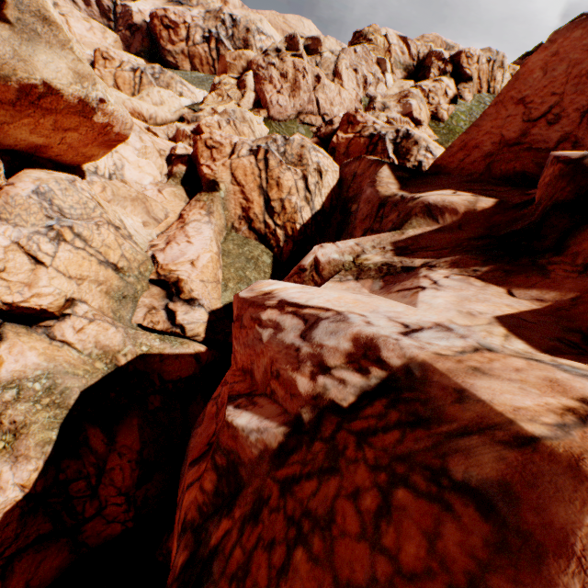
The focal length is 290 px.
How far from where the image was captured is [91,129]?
13.3m

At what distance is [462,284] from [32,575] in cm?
1560

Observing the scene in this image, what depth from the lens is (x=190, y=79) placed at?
7088cm

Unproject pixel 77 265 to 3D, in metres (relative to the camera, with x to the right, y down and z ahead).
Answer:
(-9.29, -1.24, 12.62)

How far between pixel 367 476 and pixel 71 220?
14.9 m

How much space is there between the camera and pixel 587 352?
16.7ft

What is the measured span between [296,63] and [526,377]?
39264mm

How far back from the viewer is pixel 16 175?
12914 mm

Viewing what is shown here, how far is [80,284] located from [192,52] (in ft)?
287

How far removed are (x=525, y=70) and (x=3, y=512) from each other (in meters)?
34.3

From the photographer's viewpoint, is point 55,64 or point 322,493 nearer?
point 322,493

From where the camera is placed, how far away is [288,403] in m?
5.23

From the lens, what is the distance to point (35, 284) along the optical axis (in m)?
11.3

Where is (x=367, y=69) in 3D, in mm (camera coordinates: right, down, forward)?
(9720, -29894, 39125)

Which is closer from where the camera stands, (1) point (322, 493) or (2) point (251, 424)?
(1) point (322, 493)

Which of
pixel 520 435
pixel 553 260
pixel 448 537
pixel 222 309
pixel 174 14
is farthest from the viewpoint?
pixel 174 14

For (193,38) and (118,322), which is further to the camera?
(193,38)

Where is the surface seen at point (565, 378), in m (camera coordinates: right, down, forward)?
(3.42, 1.07, 3.70)

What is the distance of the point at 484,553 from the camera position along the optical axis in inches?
82.7

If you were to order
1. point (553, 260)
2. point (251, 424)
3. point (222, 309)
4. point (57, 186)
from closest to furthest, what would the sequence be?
1. point (251, 424)
2. point (553, 260)
3. point (57, 186)
4. point (222, 309)

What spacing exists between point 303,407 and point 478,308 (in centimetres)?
499

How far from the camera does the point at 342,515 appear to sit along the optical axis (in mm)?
2979

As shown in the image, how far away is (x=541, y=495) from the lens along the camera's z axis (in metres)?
2.18
